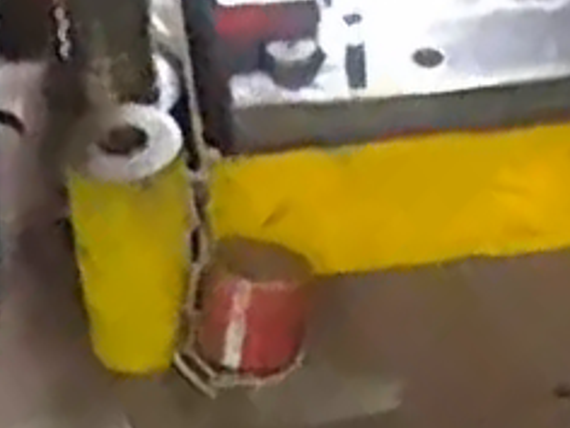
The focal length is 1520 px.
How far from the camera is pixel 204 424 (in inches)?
22.15

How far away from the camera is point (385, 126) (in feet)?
1.85

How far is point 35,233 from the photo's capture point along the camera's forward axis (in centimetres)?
62.2

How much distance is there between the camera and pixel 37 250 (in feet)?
2.04

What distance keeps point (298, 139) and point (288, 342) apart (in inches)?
2.95

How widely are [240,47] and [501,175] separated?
0.362 feet

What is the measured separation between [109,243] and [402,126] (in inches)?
4.56

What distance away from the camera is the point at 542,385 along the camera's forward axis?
22.44 inches

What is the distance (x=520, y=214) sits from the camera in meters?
0.59

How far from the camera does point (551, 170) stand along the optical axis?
57.7 centimetres

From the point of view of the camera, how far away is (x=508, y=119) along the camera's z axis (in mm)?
560

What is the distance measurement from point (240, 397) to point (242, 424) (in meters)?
0.01

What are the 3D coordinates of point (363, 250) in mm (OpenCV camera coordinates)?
(31, 14, 590)

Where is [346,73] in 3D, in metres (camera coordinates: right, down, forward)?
(0.023, -0.051, 0.554)

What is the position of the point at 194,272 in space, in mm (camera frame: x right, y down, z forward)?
(-32, 20, 543)

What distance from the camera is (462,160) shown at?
572 mm

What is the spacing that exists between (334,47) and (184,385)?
13.7 cm

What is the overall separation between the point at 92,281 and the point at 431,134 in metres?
0.14
